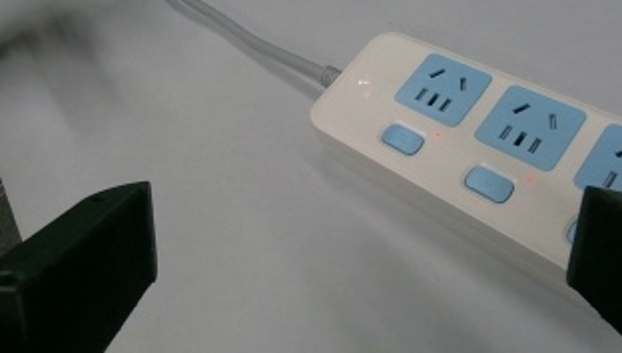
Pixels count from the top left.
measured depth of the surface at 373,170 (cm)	20.4
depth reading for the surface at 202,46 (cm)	30.8
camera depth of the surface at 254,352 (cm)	19.6
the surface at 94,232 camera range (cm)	7.3
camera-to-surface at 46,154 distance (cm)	29.6
